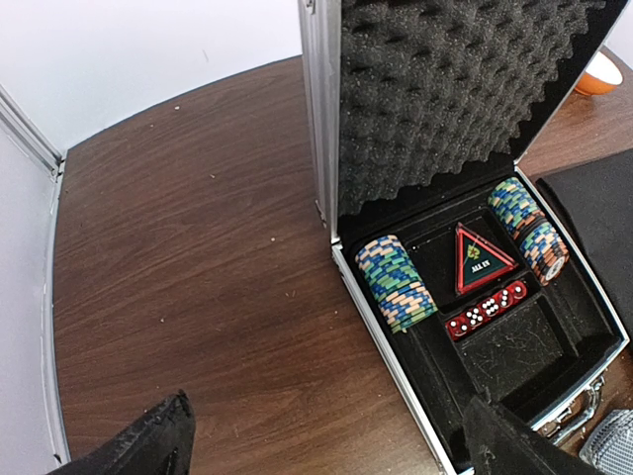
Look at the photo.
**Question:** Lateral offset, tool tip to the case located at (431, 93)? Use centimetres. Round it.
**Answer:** Estimate: 5 cm right.

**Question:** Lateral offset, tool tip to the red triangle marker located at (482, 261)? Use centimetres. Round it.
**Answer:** Estimate: 13 cm right.

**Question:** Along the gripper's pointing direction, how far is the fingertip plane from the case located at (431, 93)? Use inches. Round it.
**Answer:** Approximately 5 in.

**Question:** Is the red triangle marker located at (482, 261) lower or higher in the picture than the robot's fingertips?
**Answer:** In the picture, the red triangle marker located at (482, 261) appears higher than the robot's fingertips.

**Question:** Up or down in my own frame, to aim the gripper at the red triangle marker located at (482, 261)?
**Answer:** It's down.

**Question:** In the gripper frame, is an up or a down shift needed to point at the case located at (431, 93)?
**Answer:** The gripper should go up.

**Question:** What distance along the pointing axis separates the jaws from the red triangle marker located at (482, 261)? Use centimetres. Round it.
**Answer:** 18 cm or so.

